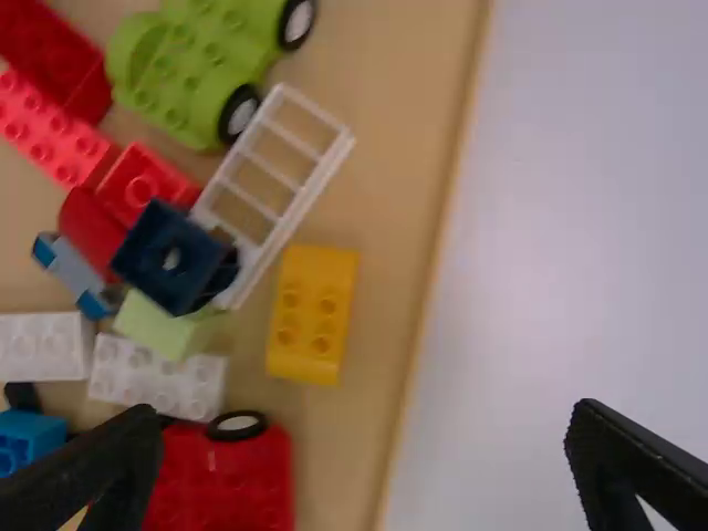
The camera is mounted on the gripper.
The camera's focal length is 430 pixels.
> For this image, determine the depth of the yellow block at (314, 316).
Along the camera's viewing axis, the yellow block at (314, 316) is 0.185 meters out.
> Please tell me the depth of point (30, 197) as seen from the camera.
The image puts point (30, 197) at a depth of 0.217 meters.
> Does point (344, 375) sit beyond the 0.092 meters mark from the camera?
Yes
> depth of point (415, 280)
From where the picture was taken, point (415, 280) is about 0.199 meters away.
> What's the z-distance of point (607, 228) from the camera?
Relative to the camera, point (607, 228) sits at a depth of 0.195 meters.
